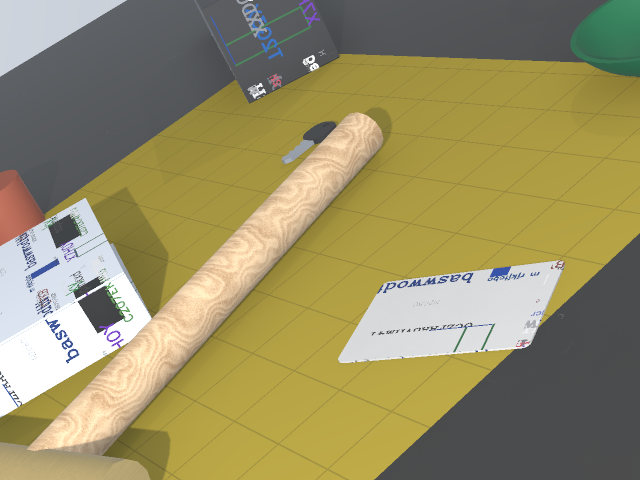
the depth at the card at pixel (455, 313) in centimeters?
49.9 cm
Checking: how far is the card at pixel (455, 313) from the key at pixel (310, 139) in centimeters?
24.2 cm
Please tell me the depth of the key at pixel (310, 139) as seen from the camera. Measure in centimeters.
71.7 cm
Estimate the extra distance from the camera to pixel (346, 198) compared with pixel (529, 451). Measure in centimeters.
22.6 cm
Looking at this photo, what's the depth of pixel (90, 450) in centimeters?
51.0 cm
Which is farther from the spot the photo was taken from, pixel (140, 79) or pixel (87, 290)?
Pixel (140, 79)
